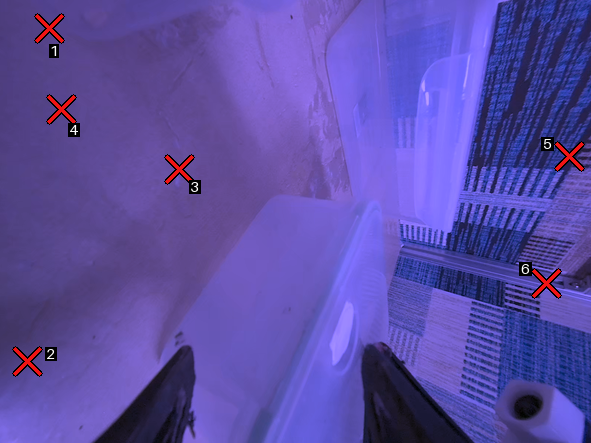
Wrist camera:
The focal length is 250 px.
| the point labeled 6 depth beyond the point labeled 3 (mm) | 494 |
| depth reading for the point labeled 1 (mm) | 69 |
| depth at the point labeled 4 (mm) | 75 |
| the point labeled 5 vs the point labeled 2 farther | point labeled 5 |
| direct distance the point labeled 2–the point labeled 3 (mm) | 83 |
